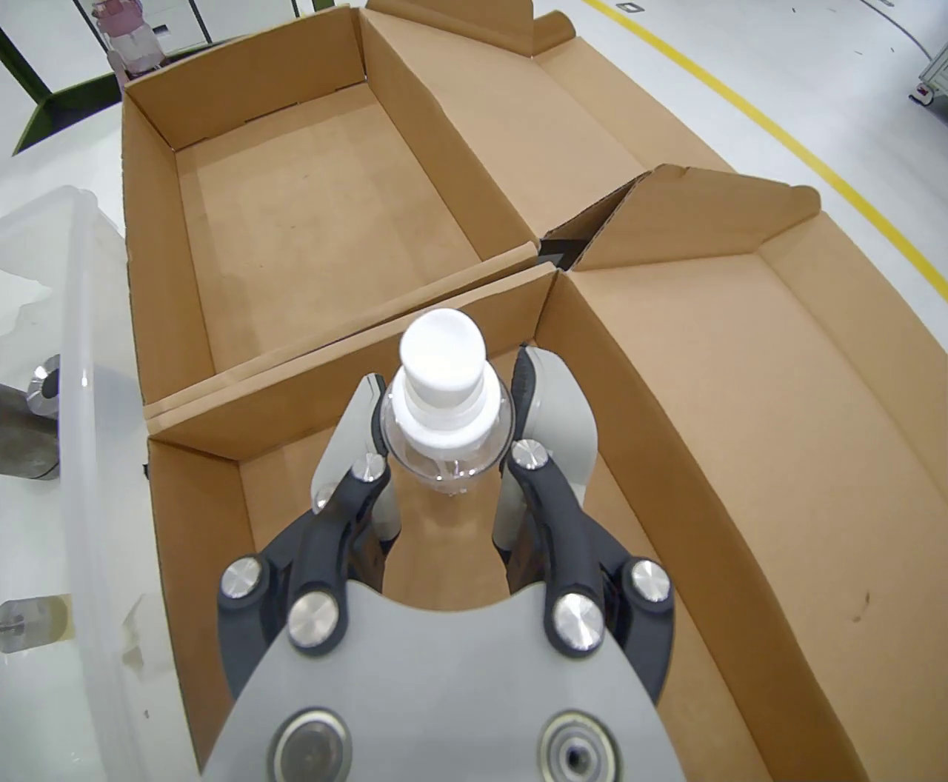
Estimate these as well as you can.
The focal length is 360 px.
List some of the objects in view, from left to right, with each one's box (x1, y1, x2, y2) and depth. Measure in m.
pink transparent bottle: [93, 0, 165, 76]; 0.501 m
open cardboard box: [123, 0, 727, 418]; 0.297 m
open cardboard box: [150, 167, 948, 779]; 0.169 m

